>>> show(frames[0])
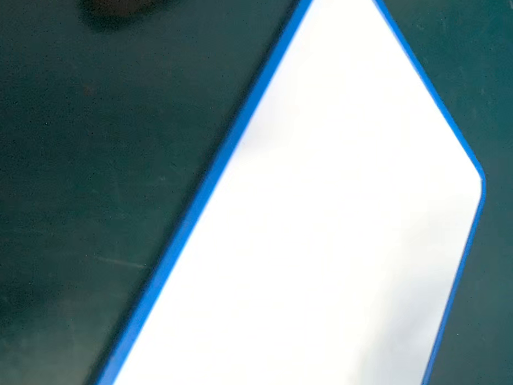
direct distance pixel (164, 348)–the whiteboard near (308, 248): 80 millimetres
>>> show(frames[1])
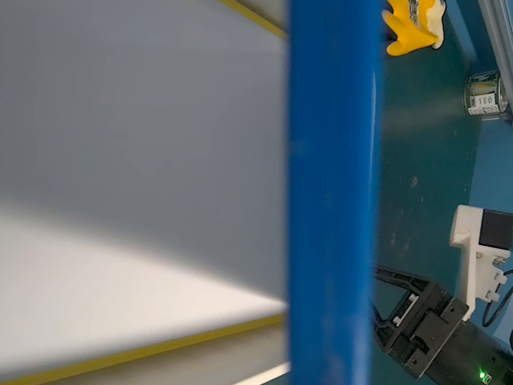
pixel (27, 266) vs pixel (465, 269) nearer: pixel (27, 266)
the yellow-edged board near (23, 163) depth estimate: 211 millimetres
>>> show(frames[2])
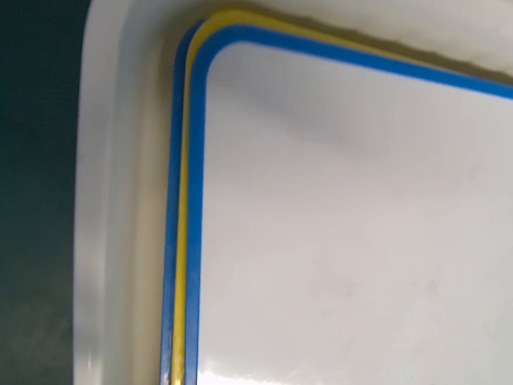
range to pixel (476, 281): 192 millimetres
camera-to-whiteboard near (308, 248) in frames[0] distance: 189 millimetres
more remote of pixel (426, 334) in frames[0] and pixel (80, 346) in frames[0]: pixel (426, 334) in frames[0]
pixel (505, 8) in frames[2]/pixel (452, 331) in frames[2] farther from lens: pixel (452, 331) in frames[2]
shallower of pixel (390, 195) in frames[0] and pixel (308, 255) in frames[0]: pixel (308, 255) in frames[0]
